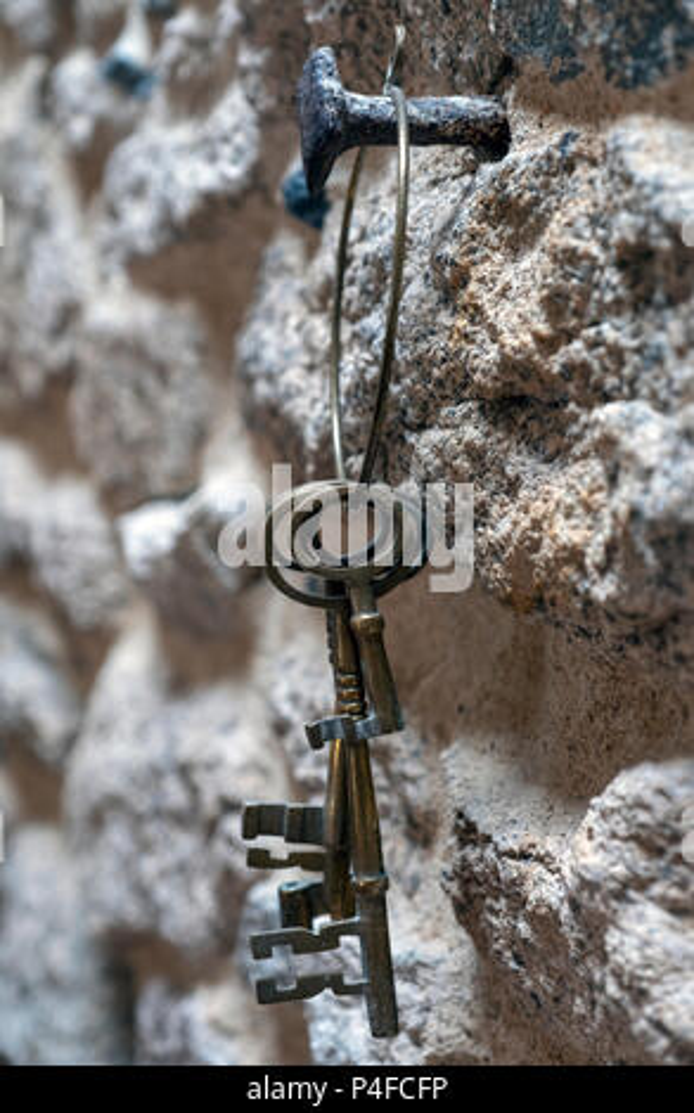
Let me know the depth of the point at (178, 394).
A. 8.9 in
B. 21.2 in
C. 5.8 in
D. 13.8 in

B

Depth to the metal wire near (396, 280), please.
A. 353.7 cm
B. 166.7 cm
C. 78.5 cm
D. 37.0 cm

D

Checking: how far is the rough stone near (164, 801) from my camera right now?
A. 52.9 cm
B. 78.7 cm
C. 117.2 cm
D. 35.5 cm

A

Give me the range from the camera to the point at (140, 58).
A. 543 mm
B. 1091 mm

A

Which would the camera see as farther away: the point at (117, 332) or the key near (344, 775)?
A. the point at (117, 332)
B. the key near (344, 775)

A

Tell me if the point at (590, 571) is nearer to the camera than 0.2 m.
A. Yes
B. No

B

